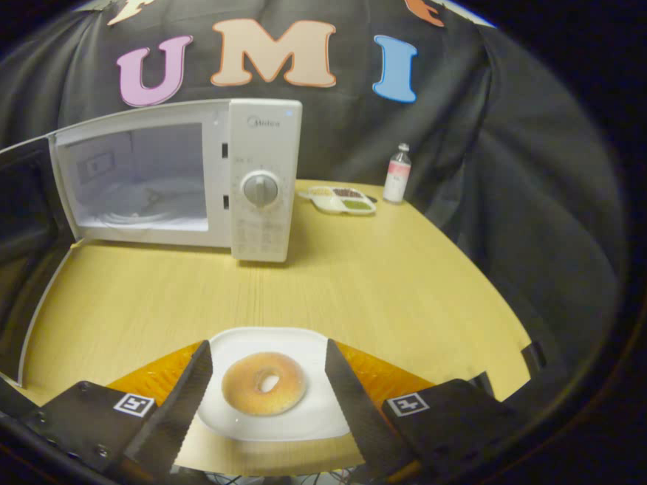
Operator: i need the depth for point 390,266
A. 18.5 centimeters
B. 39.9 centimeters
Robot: B
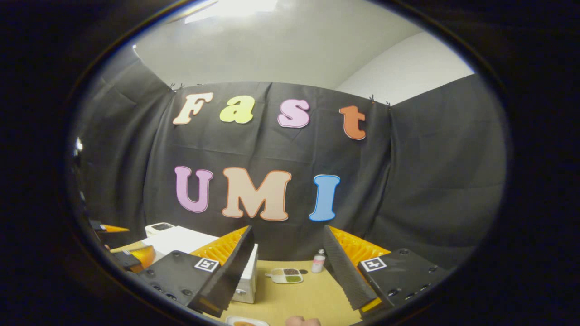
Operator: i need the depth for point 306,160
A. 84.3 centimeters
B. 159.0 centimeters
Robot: A
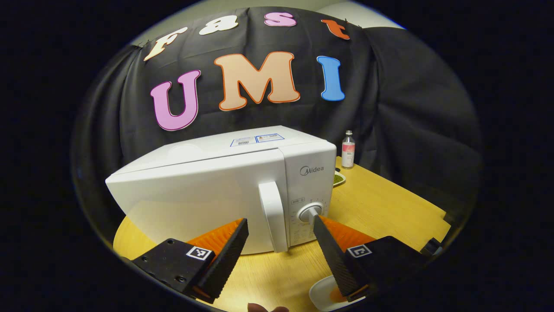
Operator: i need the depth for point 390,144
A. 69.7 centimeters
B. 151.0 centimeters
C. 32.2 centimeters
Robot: A
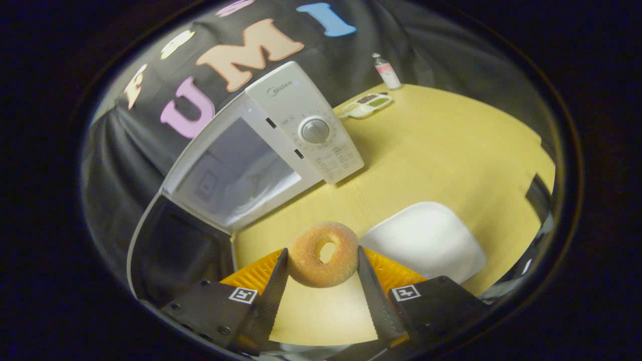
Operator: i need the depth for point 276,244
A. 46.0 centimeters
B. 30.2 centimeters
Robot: B
